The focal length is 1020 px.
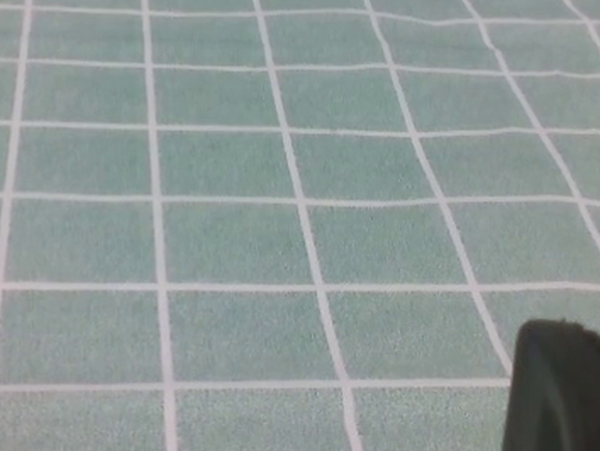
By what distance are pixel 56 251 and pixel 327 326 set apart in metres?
0.10

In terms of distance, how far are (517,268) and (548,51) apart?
0.16 meters

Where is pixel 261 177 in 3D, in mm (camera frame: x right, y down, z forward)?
(-15, -19, 403)

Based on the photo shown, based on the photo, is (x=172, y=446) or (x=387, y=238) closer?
(x=172, y=446)

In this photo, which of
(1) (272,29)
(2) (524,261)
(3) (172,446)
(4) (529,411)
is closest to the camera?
(4) (529,411)

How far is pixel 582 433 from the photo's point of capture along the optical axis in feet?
0.29

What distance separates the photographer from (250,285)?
0.36m

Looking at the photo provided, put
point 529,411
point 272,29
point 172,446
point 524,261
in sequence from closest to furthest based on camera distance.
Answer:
point 529,411
point 172,446
point 524,261
point 272,29

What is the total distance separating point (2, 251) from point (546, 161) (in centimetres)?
22.1

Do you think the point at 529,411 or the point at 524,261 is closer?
the point at 529,411

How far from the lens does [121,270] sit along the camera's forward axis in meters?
0.36

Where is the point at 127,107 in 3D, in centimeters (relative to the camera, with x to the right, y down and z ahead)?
(-7.3, -5.0, 42.9)

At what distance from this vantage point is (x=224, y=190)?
15.54 inches

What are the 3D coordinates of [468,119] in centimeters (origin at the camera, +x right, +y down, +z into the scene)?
(7.2, -4.6, 44.7)

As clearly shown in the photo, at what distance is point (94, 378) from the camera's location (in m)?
0.32

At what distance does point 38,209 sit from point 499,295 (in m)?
0.17

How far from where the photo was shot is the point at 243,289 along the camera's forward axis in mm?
356

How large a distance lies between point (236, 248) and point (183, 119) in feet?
0.27

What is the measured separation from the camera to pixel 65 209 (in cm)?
37.8

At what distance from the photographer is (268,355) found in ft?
1.10

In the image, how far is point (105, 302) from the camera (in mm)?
344

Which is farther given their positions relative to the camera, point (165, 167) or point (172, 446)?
point (165, 167)

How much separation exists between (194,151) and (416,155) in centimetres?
9.1
